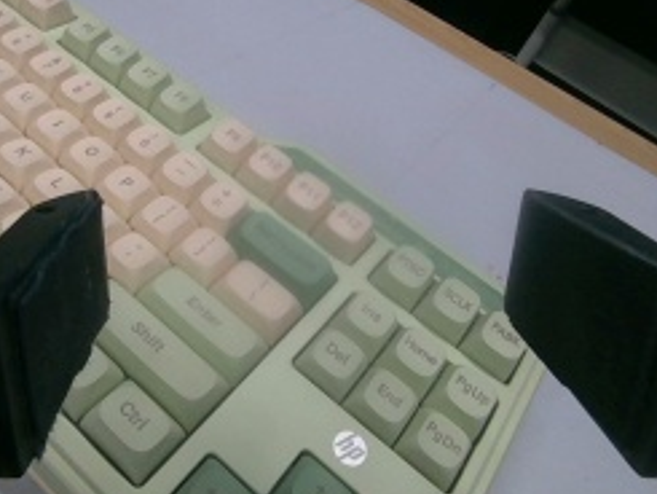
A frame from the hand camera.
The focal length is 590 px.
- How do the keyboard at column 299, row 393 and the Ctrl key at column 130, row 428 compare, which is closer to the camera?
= Ctrl key
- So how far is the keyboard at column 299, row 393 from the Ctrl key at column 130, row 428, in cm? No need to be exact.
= 5
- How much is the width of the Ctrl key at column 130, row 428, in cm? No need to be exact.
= 2
